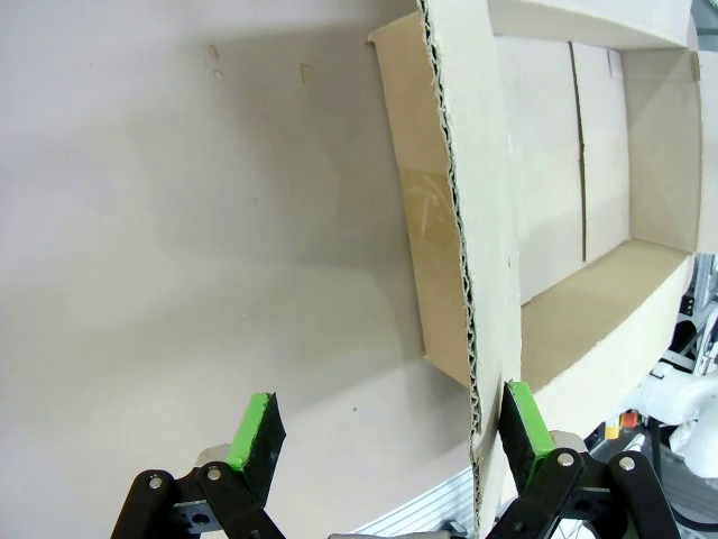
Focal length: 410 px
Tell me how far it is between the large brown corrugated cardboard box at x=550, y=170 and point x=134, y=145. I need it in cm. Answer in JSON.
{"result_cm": 33.9}
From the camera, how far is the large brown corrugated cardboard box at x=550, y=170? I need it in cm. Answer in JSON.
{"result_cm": 34.4}
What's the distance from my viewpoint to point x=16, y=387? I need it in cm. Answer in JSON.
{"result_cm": 18.6}
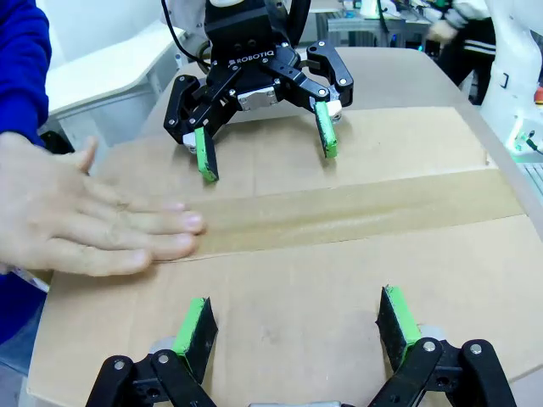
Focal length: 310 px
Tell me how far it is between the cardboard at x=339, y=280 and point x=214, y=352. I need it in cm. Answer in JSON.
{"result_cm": 7.4}
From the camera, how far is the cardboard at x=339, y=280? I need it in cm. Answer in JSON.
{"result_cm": 15.4}
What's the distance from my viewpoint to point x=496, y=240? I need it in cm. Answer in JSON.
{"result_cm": 15.7}
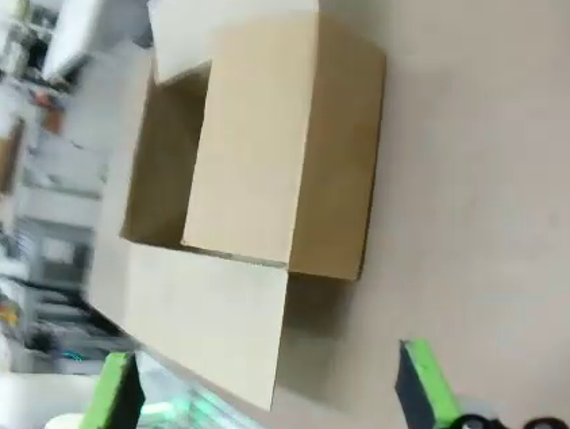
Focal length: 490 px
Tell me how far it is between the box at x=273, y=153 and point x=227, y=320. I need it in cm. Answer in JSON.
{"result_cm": 17.2}
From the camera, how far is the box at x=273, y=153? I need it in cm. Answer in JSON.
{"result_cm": 43.8}
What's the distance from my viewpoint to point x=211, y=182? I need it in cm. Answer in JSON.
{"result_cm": 46.9}
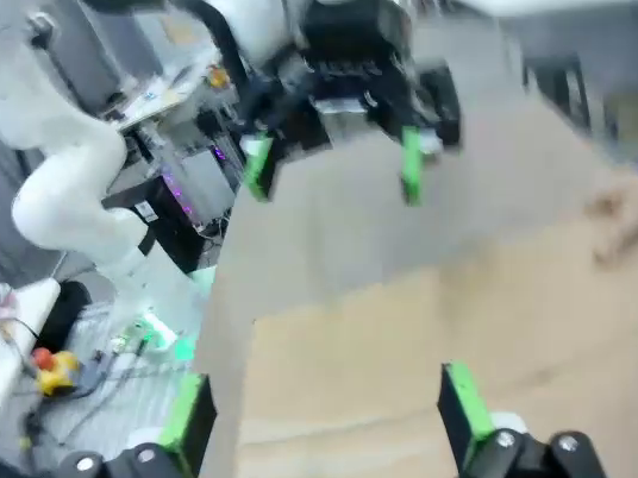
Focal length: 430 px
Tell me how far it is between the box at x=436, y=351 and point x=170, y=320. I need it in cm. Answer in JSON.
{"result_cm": 54.3}
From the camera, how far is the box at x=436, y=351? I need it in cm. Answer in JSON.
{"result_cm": 28.2}
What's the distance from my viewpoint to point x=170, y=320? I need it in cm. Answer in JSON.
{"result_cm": 70.3}
